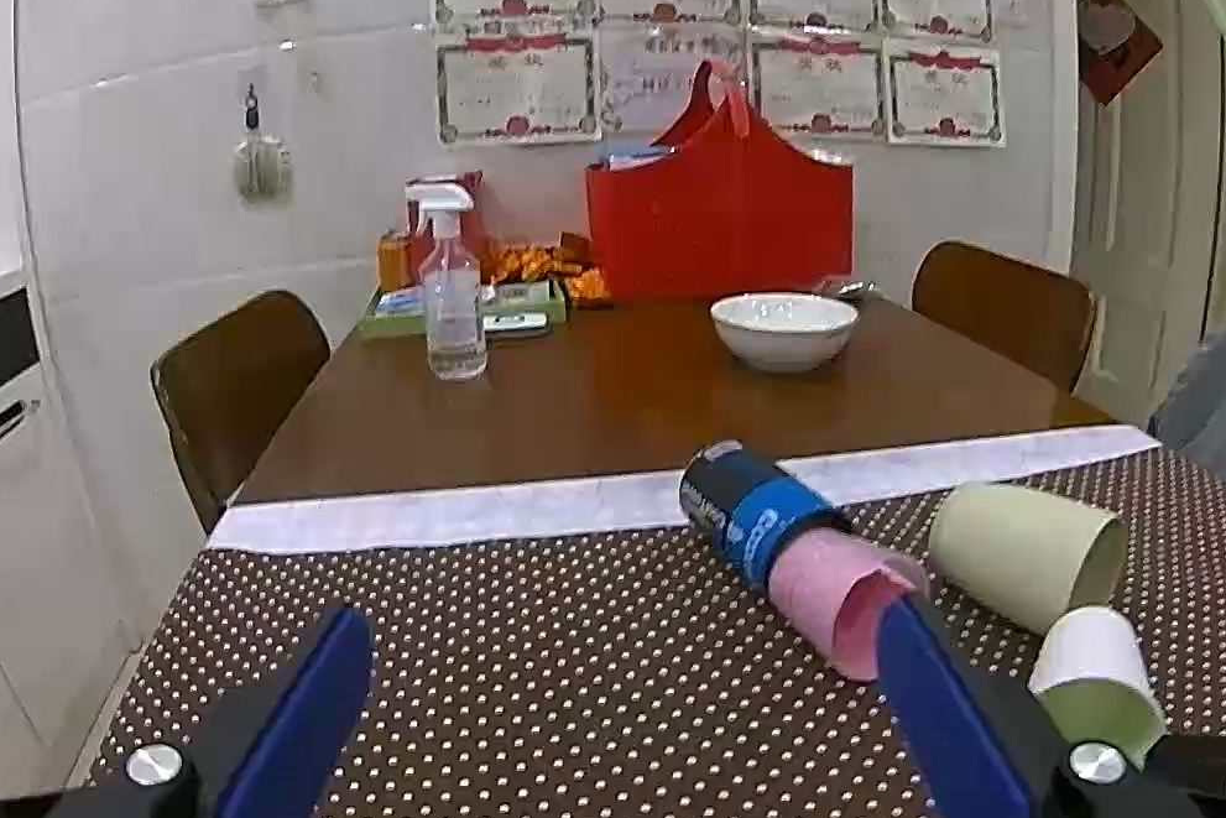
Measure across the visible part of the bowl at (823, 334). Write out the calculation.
True span ≈ 14.3 cm
Edges: (719, 332), (850, 332)
Span in the image = 850 - 719 = 131 px
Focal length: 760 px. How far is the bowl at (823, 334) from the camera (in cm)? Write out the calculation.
Distance = focal length × true span / span in the image = 760 × 14.3 / 131 = 83.0 cm
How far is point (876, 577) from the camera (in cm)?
38.9
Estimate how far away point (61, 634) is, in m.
1.117
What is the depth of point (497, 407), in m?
0.749
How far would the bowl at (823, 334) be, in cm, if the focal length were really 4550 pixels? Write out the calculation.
Distance = focal length × true span / span in the image = 4550 × 14.3 / 131 = 496.7 cm
